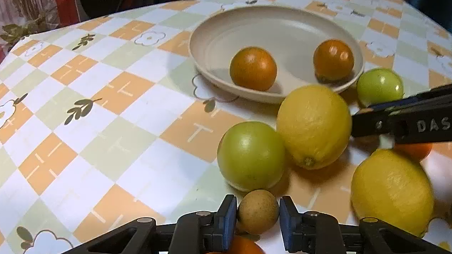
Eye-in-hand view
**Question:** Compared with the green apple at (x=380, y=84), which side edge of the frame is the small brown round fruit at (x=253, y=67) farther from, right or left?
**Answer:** right

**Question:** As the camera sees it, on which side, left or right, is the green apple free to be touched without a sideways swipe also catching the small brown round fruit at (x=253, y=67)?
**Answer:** right

